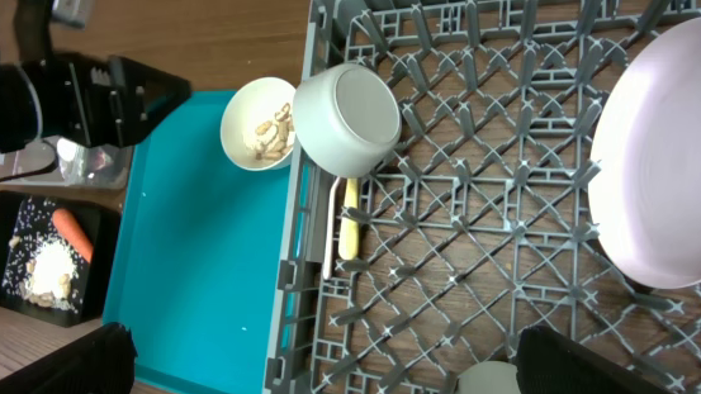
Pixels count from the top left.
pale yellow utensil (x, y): column 350, row 242
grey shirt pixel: grey shirt not found
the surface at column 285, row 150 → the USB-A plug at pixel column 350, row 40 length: not in this picture
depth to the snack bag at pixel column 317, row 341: not visible
